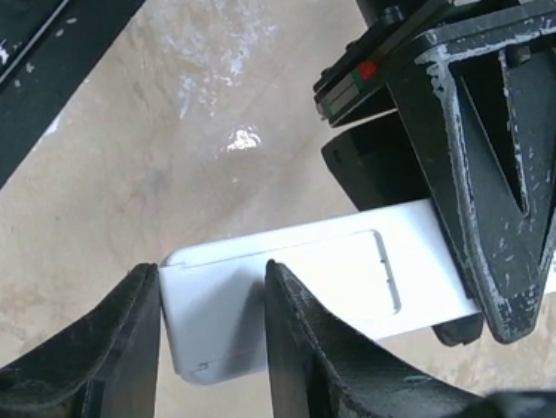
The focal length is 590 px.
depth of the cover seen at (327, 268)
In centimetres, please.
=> 16.0 cm.
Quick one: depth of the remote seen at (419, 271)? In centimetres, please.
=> 16.8 cm.
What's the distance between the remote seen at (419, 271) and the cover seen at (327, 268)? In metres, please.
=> 0.027 m.
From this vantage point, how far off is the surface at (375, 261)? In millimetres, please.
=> 165 mm.
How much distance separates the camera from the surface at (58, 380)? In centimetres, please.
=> 7.4 cm.
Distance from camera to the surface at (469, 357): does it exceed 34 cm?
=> Yes.
